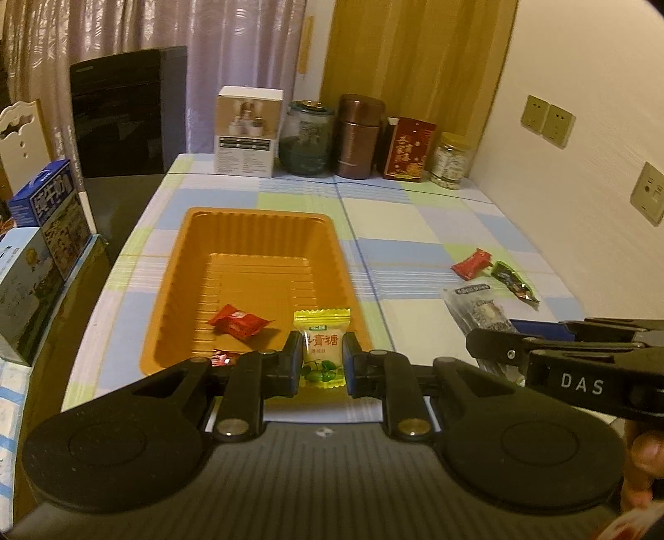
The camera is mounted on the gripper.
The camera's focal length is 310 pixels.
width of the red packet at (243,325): 1.2 inches
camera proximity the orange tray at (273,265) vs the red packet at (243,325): the red packet
